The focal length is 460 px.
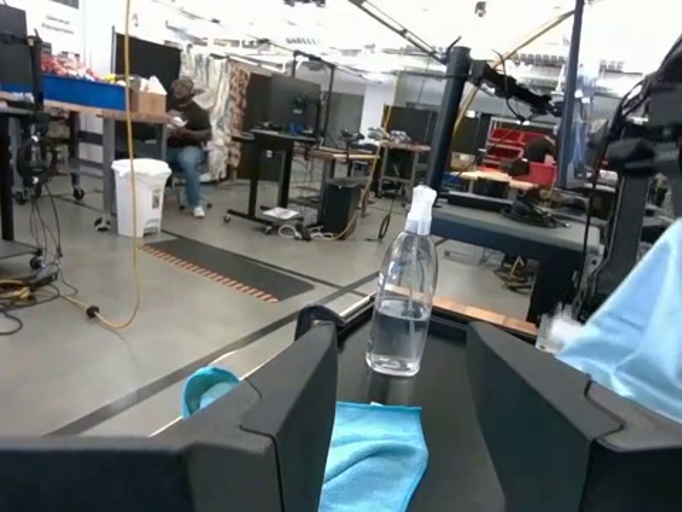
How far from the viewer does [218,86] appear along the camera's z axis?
217.65 inches

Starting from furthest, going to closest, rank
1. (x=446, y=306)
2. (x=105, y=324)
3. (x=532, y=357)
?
(x=105, y=324), (x=446, y=306), (x=532, y=357)

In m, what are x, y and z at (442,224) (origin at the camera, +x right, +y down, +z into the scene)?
(0.248, -0.077, 1.110)

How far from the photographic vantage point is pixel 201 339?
2.390m

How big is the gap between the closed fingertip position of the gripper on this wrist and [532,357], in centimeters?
3.3

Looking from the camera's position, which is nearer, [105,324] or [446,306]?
[446,306]

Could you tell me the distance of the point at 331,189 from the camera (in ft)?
15.776

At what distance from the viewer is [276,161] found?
5.262 m

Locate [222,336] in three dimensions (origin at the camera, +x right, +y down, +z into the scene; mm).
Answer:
(-622, 424, 2452)

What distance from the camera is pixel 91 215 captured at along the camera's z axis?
4.279 m

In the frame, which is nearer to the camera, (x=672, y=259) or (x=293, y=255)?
(x=672, y=259)

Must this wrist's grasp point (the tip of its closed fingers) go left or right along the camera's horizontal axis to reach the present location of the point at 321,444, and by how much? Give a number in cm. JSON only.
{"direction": "left", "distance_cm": 1.9}

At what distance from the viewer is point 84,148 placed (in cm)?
459.6

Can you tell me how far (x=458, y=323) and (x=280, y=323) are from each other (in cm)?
199.0

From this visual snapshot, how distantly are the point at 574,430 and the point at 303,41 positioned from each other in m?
6.222

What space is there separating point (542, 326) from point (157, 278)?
2804mm

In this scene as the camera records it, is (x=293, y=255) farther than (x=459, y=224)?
Yes

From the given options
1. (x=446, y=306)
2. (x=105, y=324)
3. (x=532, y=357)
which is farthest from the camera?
(x=105, y=324)

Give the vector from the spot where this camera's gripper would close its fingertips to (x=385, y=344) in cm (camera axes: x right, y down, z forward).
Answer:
(4.5, 9.8, 50.4)

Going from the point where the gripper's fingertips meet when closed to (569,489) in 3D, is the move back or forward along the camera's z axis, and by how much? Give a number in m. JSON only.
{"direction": "back", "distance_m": 0.047}

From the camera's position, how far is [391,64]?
18.324 ft

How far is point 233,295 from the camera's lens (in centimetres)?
300.7

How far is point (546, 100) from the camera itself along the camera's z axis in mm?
1296

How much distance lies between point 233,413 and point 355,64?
19.940ft

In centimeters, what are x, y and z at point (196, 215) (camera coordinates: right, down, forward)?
(-149.1, -42.0, 485.4)

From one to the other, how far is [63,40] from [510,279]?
171.49 inches

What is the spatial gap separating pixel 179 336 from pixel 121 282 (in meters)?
0.848
